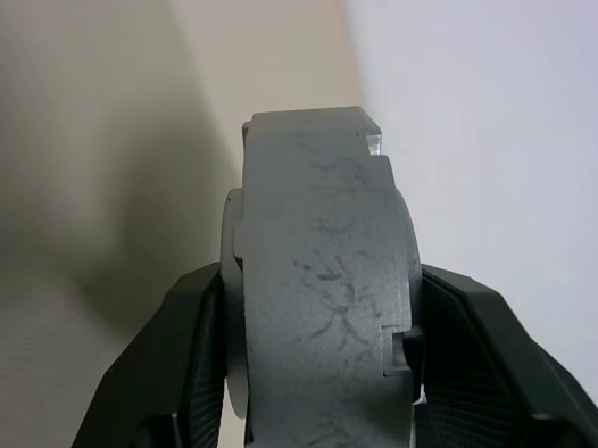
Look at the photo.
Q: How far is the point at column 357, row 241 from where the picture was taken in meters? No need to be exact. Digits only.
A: 0.08
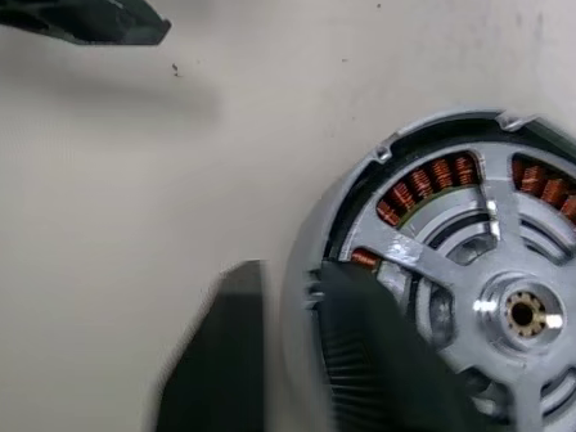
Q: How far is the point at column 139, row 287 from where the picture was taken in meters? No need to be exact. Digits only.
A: 0.12
